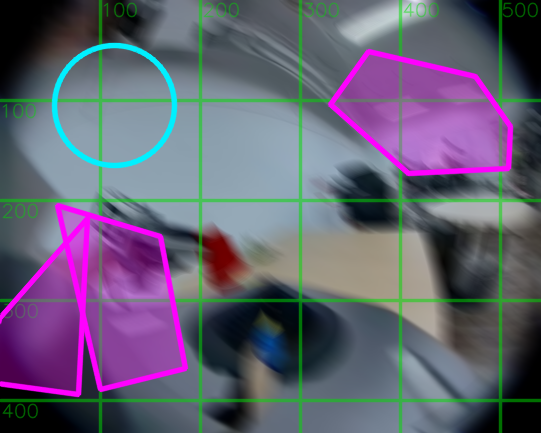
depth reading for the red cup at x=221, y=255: 19 centimeters
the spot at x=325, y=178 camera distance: 160 centimeters
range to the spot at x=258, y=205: 116 centimeters
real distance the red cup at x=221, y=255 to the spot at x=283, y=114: 202 centimeters
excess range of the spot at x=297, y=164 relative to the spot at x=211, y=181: 64 centimeters
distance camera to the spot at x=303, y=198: 158 centimeters
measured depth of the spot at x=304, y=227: 156 centimeters
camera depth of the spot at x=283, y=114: 151 centimeters
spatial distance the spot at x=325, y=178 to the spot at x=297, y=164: 42 centimeters
